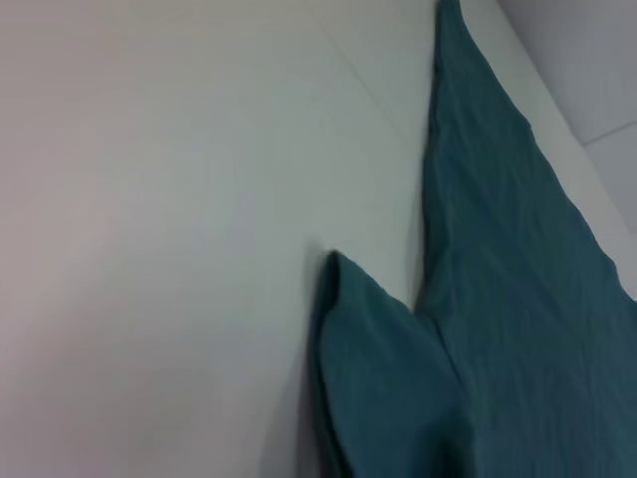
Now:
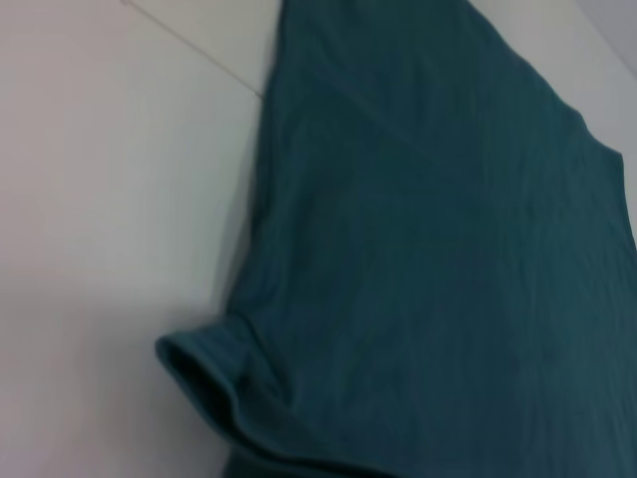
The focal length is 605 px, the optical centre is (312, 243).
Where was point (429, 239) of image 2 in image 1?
[529, 318]
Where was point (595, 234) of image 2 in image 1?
[634, 369]
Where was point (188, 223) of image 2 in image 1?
[386, 232]
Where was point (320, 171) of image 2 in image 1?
[461, 231]
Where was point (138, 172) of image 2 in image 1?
[358, 182]
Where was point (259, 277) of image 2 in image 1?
[434, 291]
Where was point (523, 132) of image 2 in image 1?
[579, 263]
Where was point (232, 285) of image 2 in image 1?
[413, 292]
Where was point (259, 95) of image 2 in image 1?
[420, 159]
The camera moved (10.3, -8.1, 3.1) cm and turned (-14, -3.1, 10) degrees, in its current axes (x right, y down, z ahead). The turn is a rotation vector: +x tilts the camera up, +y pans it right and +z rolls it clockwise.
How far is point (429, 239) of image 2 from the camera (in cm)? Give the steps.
Same point in image 1: (529, 318)
Lens distortion: small
With the camera's turn undone = (529, 318) rotated by (14, 3.1, -10) degrees = (565, 127)
Parallax in x = 565 - 429 = 136 px
Pixels from centre = 565 - 312 = 253 px
Depth = (focal length × move right - pixels from centre × move ahead) / parallax = (605 × 10.3 - 253 × 3.1) / 136 = (6231.5 - 784.3) / 136 = 5447.2 / 136 = 40.1 cm
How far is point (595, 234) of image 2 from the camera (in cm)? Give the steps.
Same point in image 1: (634, 369)
Lens distortion: small
With the camera's turn undone = (634, 369) rotated by (14, 3.1, -10) degrees = (678, 160)
Parallax in x = 678 - 595 = 83 px
Pixels from centre = 678 - 312 = 366 px
Depth = (focal length × move right - pixels from centre × move ahead) / parallax = (605 × 10.3 - 366 × 3.1) / 83 = (6231.5 - 1134.6) / 83 = 5096.9 / 83 = 61.4 cm
